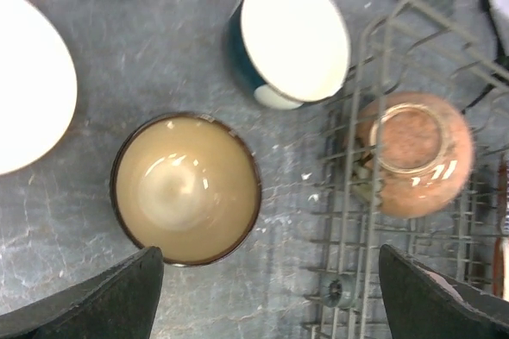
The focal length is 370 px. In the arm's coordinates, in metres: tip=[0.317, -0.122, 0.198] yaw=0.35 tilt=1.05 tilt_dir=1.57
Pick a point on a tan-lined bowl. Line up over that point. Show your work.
Tan-lined bowl: at (185, 176)
Going straight down, the gripper lands at: (155, 244)
Error right in the image ≈ 0.022 m
Error up in the image ≈ 0.058 m
Image right, in the arm's axes = (cos(yaw), sin(yaw)) = (cos(0.35), sin(0.35)) = (0.939, 0.343)
Image up, in the arm's axes = (-sin(yaw), cos(yaw)) = (-0.343, 0.939)
Move = error right × image right + error up × image up = 0.022 × (0.939, 0.343) + 0.058 × (-0.343, 0.939) = (0.001, 0.062) m
Target = tip + move = (0.317, -0.122) + (0.001, 0.062) = (0.318, -0.060) m
Length of the move = √(0.001² + 0.062²) = 0.062 m
Lined up before the move (within 0.02 m)? 0.062 ≥ 0.02, so no
